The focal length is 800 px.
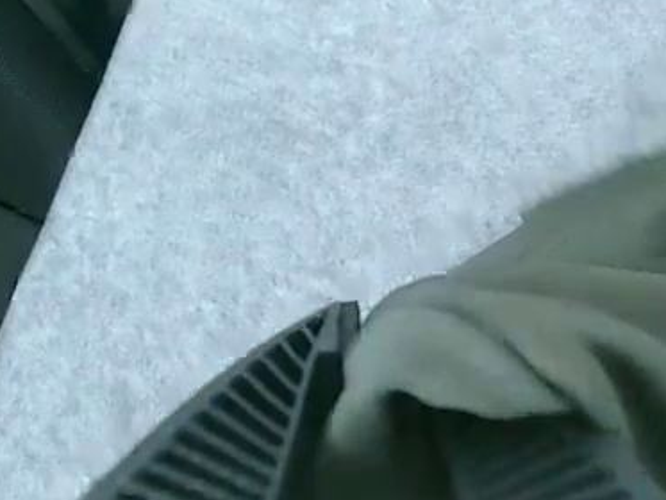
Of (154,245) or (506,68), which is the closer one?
(506,68)

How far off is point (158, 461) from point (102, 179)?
38.1 cm

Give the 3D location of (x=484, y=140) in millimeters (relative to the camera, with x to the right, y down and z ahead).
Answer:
(67, -48, 350)

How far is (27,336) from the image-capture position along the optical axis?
0.442 metres

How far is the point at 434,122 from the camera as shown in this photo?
366 millimetres

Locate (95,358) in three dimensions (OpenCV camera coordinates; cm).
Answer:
(-11.5, 5.2, 41.5)

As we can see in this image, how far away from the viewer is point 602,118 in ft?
1.070

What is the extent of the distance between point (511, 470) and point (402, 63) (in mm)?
313

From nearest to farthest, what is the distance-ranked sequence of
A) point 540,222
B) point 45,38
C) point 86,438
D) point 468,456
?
1. point 468,456
2. point 540,222
3. point 86,438
4. point 45,38

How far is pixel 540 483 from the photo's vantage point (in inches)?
3.63

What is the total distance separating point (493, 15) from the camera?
0.369 meters

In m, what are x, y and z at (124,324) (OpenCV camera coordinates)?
(-0.102, 0.036, 0.414)

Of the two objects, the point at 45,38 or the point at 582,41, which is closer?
the point at 582,41

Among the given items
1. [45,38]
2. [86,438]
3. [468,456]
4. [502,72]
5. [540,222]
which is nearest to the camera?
[468,456]

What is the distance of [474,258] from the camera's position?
33.4 centimetres

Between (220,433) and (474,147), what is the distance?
0.268 meters

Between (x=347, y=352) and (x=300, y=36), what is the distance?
32.8 centimetres

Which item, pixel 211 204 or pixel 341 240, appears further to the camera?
pixel 211 204

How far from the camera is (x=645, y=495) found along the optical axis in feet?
0.284

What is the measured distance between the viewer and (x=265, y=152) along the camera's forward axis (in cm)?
40.8

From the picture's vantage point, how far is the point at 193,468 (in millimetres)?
97

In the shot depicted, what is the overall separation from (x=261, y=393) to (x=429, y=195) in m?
0.253

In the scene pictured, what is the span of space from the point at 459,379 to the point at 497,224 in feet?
0.763
